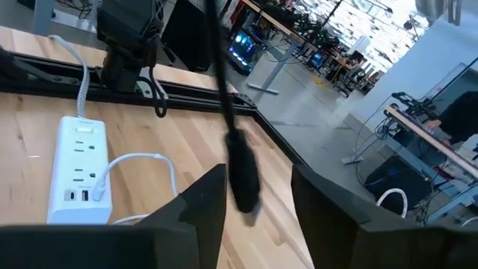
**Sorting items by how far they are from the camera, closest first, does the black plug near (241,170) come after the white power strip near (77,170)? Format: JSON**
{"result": "no"}

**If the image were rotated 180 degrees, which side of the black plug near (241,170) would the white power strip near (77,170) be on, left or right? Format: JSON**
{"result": "right"}

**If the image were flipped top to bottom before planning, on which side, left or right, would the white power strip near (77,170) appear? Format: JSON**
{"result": "left"}

